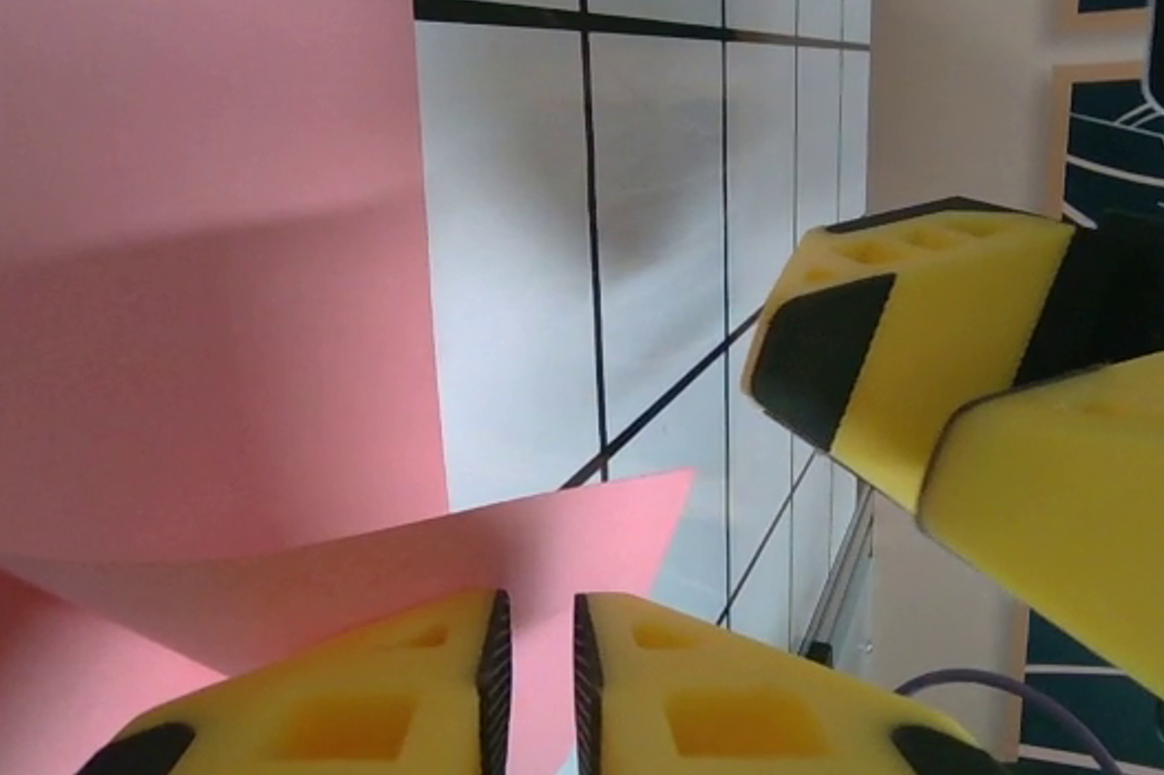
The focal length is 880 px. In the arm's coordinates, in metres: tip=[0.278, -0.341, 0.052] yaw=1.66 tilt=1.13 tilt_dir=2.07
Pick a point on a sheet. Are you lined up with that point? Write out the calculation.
Sheet: pixel (115, 109)
Going straight down, the gripper lands at: (250, 561)
Gap right in the image ≈ -0.018 m
Gap up in the image ≈ 0.056 m
Image right, in the arm's axes = (cos(yaw), sin(yaw)) = (cos(1.66), sin(1.66)) = (-0.089, 0.996)
Image up, in the arm's axes = (-sin(yaw), cos(yaw)) = (-0.996, -0.089)
Move = gap right · image right + gap up · image up = -0.018 · (-0.089, 0.996) + 0.056 · (-0.996, -0.089) = (-0.054, -0.023) m
Goal = tip + move = (0.278, -0.341) + (-0.054, -0.023) = (0.224, -0.364) m
Length of the move = √((-0.054)² + (-0.023)²) = 0.059 m
Lined up (within 0.02 m)? 0.059 ≥ 0.02, so no
